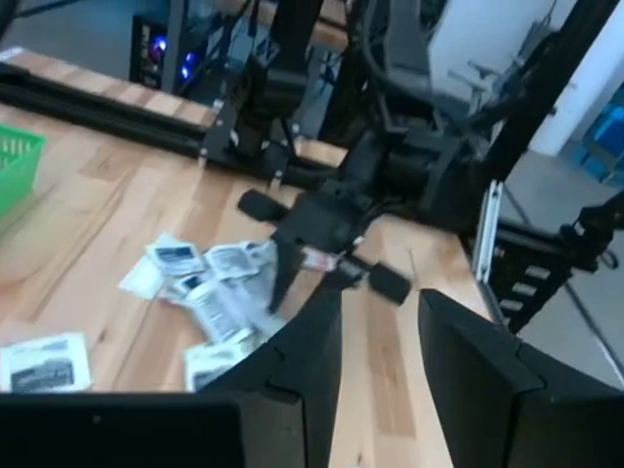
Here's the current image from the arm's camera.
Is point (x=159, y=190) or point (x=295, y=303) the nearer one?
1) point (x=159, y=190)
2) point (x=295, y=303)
2) point (x=295, y=303)
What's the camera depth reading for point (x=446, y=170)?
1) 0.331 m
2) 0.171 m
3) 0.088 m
1) 0.331 m
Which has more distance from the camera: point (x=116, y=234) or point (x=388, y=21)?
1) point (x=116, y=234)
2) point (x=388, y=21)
1) point (x=116, y=234)
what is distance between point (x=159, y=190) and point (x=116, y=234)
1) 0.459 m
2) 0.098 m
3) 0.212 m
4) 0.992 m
2) 0.098 m
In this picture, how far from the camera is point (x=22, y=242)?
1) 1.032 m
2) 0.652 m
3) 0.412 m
3) 0.412 m
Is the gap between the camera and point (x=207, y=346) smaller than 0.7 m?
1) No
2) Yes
2) Yes
